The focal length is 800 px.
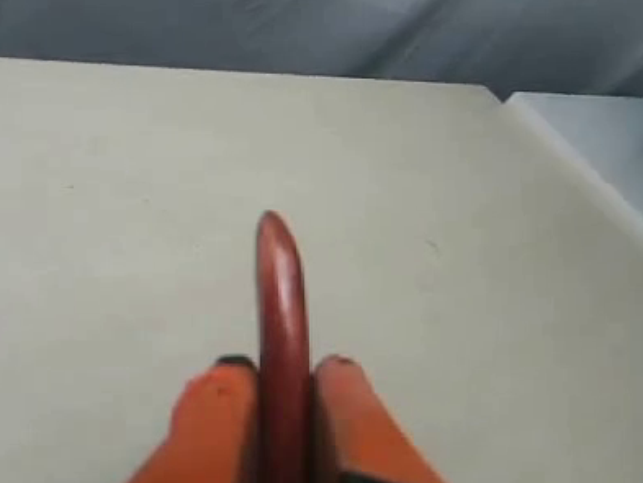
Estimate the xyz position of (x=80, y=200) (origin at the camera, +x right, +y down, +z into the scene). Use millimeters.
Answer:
(-114, -19, 375)

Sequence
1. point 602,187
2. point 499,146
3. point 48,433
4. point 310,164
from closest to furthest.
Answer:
point 48,433, point 310,164, point 499,146, point 602,187

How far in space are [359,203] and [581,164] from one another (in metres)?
0.493

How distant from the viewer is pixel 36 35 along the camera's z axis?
602mm

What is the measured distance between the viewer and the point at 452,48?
1.047 m

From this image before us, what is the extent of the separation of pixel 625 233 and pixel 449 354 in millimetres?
500

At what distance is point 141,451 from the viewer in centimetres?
29.8

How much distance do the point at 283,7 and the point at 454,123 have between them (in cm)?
20.9

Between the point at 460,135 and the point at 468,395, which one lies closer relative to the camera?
the point at 468,395

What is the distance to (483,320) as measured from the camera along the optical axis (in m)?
0.546

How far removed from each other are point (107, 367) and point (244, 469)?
0.767 ft

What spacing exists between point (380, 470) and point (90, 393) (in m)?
0.236

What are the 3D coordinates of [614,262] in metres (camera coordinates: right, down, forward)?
(0.285, 0.020, 0.809)

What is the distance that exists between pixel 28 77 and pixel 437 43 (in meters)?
0.687

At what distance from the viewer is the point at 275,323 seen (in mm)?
115

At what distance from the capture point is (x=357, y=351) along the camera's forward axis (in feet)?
1.410

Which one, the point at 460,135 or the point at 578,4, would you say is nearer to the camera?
the point at 460,135

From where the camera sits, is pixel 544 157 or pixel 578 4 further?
pixel 578 4

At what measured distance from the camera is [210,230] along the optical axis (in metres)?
0.425

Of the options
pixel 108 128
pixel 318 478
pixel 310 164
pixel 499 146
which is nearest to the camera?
pixel 318 478

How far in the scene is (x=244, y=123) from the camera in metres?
0.536

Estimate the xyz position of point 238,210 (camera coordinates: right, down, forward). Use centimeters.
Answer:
(-4.8, -1.8, 45.6)

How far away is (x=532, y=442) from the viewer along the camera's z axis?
0.472m
